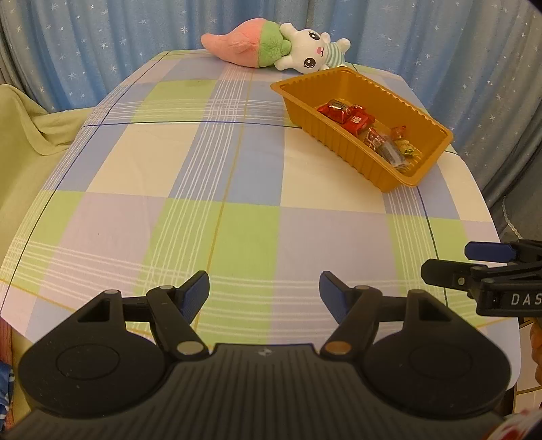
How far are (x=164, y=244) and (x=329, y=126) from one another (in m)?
0.26

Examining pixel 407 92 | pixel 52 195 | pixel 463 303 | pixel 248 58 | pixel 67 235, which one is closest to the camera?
pixel 463 303

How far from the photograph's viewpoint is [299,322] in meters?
0.23

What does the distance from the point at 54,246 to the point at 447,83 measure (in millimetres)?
1211

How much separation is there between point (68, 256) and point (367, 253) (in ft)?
1.24

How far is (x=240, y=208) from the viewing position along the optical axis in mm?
313

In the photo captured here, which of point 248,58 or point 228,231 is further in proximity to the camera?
point 248,58

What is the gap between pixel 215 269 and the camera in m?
0.26

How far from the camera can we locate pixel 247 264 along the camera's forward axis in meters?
0.27

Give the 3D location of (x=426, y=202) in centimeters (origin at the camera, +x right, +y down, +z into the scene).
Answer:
(25.1, -2.0, 33.4)

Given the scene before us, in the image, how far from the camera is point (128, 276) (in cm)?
25.1

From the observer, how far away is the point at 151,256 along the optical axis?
10.53 inches

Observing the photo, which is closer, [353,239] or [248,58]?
[353,239]

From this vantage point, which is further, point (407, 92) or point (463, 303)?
point (407, 92)

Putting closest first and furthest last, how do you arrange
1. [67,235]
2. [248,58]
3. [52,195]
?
[67,235] < [52,195] < [248,58]

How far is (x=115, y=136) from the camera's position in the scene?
392 millimetres

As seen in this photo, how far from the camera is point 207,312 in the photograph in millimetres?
236

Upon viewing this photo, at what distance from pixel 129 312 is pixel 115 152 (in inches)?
14.84

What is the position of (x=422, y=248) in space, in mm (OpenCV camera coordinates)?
(210, 44, 287)

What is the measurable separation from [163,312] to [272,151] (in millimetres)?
331

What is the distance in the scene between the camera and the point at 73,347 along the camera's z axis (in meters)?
0.05

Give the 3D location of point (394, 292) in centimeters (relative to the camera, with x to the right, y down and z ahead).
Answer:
(14.8, 8.9, 25.2)

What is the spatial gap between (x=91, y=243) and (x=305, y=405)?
32.4cm
